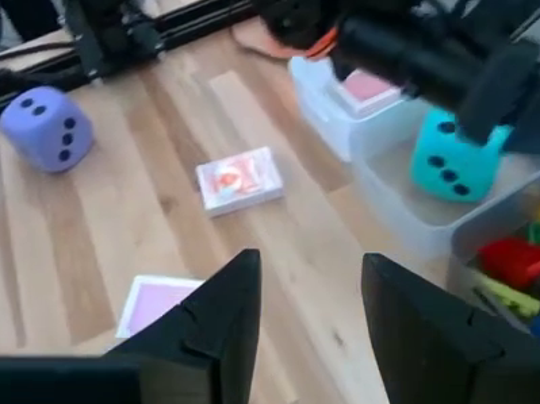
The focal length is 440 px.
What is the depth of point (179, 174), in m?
0.556
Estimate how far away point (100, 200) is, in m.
0.545
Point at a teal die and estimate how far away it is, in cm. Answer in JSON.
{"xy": [455, 165], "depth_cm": 43.1}
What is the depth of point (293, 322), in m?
0.428
